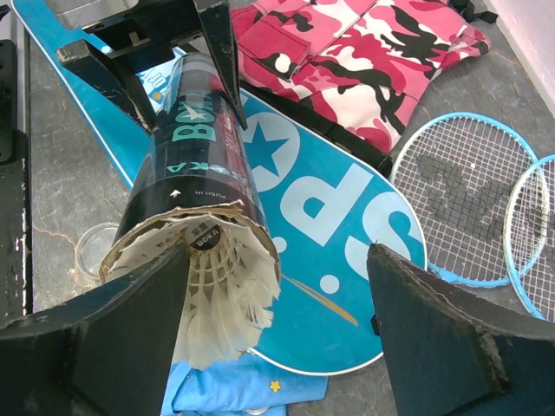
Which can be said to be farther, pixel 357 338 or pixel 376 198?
pixel 376 198

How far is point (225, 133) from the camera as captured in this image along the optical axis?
0.221 meters

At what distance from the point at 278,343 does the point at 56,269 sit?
0.261 m

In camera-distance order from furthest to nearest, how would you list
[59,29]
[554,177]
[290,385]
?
[59,29], [554,177], [290,385]

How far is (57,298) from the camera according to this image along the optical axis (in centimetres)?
40.8

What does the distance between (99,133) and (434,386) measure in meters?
0.484

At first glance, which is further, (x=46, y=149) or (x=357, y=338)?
(x=46, y=149)

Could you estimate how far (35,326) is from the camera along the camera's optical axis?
0.071m

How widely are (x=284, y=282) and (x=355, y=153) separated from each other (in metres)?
0.170

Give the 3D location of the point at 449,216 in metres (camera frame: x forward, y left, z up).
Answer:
(0.450, -0.208, -0.010)

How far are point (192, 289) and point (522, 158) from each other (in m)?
0.495

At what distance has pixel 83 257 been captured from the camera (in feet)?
1.398

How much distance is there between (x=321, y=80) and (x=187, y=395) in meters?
0.391

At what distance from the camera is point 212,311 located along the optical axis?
16.5 cm

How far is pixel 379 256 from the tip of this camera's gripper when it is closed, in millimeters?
40

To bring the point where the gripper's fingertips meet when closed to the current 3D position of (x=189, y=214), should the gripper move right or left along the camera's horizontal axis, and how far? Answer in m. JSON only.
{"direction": "left", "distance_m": 0.033}

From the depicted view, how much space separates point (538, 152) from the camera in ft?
1.629

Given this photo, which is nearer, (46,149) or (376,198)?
(376,198)

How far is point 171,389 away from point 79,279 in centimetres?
16.9

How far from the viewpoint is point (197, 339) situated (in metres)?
0.161

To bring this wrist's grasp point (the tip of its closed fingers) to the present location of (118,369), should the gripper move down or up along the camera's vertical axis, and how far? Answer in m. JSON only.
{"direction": "down", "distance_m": 0.020}

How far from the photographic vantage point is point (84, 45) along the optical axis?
0.232 meters

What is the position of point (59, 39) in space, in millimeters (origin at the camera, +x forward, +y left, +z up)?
(530, 308, 239)

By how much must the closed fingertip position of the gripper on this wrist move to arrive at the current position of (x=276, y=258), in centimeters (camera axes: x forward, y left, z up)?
(0.2, 0.1, -0.3)

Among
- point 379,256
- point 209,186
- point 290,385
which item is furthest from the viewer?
point 290,385

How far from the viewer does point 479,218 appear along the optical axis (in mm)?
450

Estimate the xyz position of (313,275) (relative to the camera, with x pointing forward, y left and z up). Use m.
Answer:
(0.409, -0.039, -0.073)
